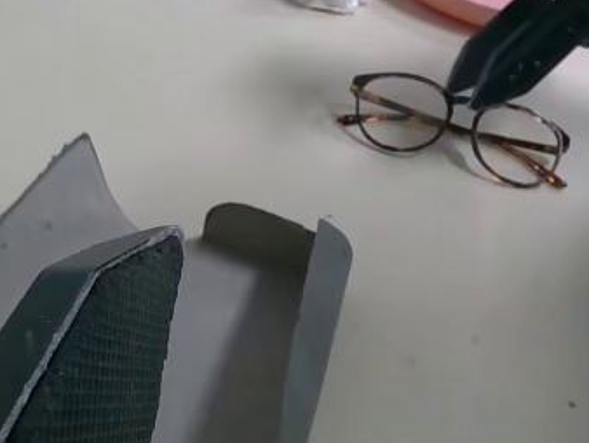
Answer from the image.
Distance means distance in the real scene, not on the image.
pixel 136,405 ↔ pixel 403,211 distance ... 249 millimetres.
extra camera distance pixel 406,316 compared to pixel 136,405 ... 181 millimetres.
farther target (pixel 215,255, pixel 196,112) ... Pixel 196,112.
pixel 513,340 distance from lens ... 265 millimetres.
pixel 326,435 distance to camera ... 220 millimetres.
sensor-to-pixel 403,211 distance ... 323 millimetres.
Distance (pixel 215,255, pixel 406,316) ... 77 millimetres.
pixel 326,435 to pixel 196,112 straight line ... 198 millimetres.
